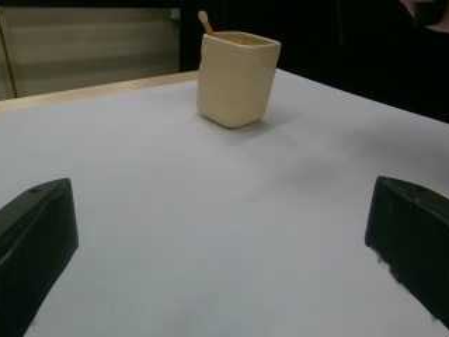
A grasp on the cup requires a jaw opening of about 97 millimeters.
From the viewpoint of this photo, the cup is 372 millimeters away.
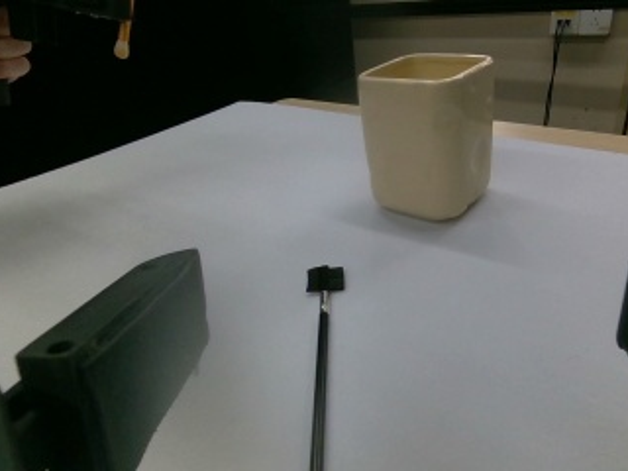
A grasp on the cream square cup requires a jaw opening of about 98 millimeters.
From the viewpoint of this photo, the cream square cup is 291 millimeters away.
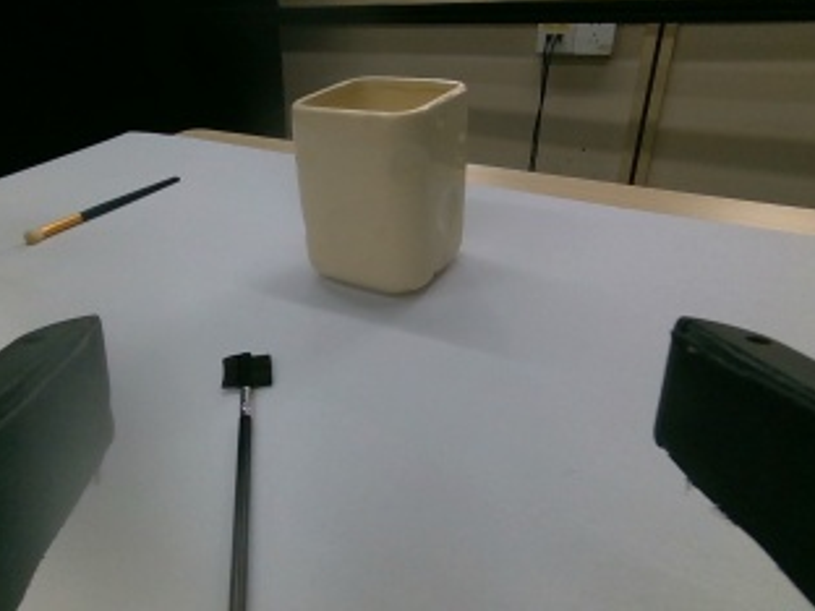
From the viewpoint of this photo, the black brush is 228 millimeters away.
